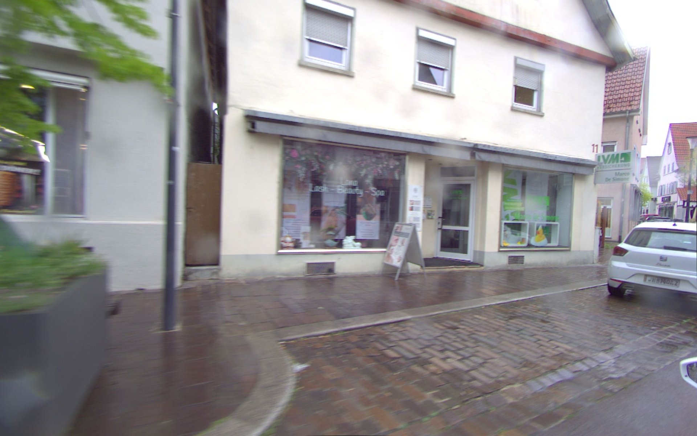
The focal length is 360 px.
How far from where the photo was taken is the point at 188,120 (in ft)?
25.3

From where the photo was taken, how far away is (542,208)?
426 inches

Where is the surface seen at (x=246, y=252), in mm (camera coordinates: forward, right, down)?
(6673, -1957, 568)

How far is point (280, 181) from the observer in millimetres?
7519

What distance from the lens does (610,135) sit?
61.0ft

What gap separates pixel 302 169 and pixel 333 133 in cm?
113

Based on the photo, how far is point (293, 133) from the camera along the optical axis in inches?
276

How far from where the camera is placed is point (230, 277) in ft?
21.4

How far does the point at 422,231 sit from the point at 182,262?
20.1ft

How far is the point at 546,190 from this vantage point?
1148cm

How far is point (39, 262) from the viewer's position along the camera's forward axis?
2321mm

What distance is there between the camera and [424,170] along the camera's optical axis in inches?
384

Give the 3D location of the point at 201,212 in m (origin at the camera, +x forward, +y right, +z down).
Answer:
(6.56, -2.75, -0.15)

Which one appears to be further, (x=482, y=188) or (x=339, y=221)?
(x=482, y=188)

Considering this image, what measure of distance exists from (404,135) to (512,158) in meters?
3.13

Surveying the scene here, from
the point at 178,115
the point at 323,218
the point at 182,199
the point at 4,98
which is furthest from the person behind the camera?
the point at 323,218

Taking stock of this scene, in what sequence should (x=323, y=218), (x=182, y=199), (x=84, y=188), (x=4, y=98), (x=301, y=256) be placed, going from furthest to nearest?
(x=323, y=218) → (x=301, y=256) → (x=182, y=199) → (x=84, y=188) → (x=4, y=98)

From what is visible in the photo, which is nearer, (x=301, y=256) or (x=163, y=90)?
(x=163, y=90)

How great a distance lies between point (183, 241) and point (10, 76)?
3776 mm

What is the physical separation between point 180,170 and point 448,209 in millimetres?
12324

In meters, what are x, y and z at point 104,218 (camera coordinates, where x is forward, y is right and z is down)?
(5.33, -3.68, -0.03)

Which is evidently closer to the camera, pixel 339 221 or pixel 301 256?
pixel 301 256

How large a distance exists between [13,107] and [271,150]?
3.83m
